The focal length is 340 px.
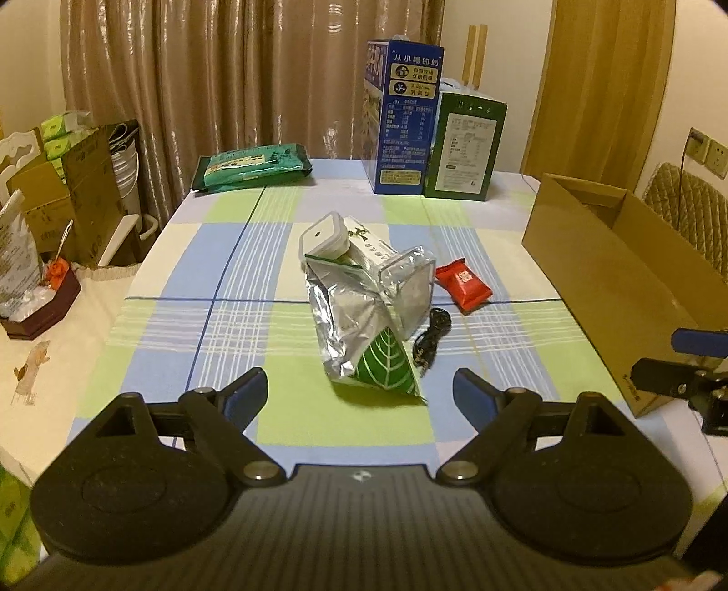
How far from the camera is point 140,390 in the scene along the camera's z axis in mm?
257

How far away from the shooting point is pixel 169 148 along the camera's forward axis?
1.259 meters

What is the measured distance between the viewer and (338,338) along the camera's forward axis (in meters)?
0.304

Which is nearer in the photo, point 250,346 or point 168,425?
point 168,425

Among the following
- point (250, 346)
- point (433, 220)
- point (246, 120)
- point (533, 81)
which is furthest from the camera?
point (246, 120)

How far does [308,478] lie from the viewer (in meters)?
0.058

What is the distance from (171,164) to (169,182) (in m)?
0.097

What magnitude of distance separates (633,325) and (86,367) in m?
0.921

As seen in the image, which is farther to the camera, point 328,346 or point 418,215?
point 418,215

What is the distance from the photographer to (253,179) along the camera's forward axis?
0.560 meters

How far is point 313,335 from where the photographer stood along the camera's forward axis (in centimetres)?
33.4

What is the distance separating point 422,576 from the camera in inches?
1.39

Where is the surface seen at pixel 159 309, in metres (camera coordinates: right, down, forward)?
(-0.229, 0.021, 0.337)

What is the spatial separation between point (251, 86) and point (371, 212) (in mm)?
1036

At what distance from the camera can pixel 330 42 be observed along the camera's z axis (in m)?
1.113

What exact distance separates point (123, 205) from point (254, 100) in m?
0.707

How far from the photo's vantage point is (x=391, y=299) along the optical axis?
0.311 m

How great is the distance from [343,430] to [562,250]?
354 millimetres

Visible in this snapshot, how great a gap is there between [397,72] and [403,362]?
0.419m

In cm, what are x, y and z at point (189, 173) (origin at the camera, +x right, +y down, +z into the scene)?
(-79.8, -54.5, 137.2)

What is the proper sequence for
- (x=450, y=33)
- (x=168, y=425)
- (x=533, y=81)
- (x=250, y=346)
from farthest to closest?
(x=450, y=33) → (x=533, y=81) → (x=250, y=346) → (x=168, y=425)

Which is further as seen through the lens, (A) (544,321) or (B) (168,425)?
(A) (544,321)

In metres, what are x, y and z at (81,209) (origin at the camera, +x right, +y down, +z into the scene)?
(-0.852, -0.248, 0.749)
